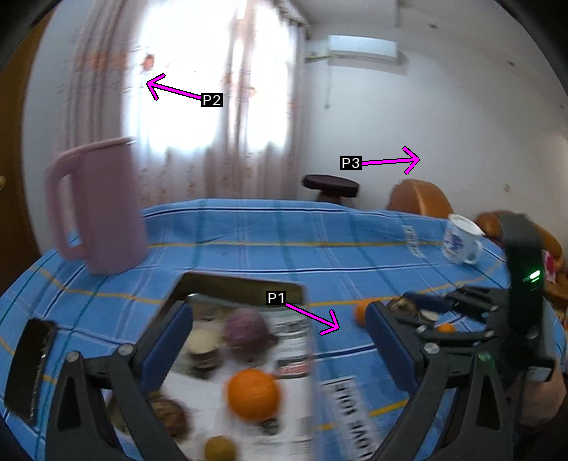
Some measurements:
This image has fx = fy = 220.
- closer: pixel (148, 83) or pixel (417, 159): pixel (148, 83)
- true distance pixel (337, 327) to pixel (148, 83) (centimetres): 114
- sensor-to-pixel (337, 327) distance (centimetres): 24
